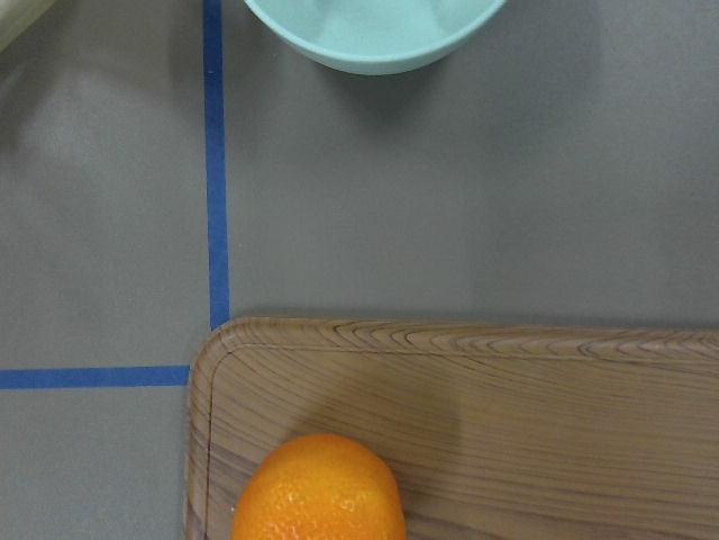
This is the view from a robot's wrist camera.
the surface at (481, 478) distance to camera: 0.242 meters.
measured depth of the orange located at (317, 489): 0.199 meters.
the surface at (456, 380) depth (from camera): 0.245 meters.
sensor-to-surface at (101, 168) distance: 0.272 meters.
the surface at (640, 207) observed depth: 0.258 meters.
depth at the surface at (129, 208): 0.270 meters.
